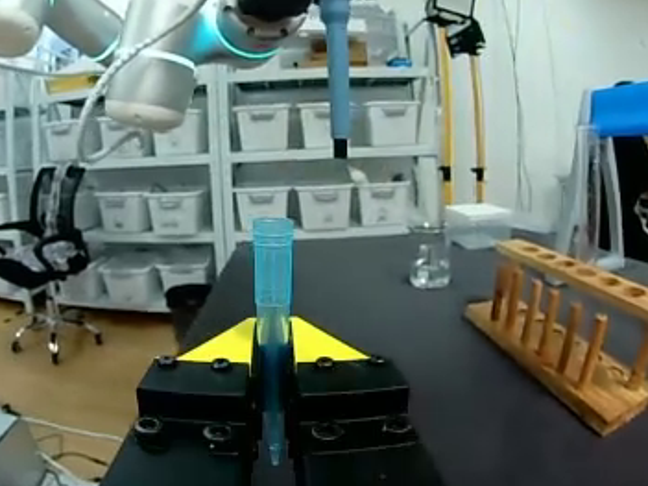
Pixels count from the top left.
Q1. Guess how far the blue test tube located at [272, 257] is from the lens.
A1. 0.3 ft

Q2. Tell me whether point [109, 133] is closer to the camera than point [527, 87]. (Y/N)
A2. Y

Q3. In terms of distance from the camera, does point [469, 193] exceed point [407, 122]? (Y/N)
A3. Y

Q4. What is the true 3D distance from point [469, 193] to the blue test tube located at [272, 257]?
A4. 8.6 ft

